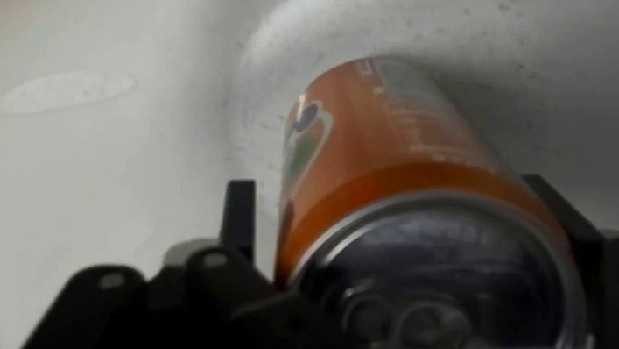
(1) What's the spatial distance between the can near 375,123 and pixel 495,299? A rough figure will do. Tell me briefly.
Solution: Best guess: 45 mm.
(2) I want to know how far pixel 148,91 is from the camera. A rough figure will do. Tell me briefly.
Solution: Around 205 mm.
